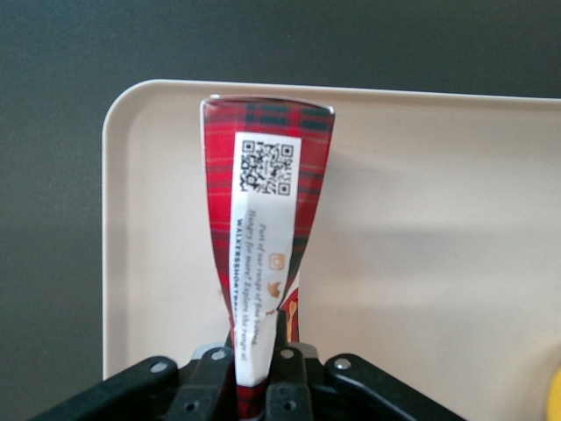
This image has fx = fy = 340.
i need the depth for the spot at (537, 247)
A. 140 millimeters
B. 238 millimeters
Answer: B
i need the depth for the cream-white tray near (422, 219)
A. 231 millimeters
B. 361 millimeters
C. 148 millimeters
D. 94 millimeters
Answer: A
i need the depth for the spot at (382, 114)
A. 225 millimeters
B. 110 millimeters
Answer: A
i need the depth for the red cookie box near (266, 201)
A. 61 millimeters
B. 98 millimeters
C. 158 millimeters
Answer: B
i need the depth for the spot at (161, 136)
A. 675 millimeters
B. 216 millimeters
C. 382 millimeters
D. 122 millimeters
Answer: B
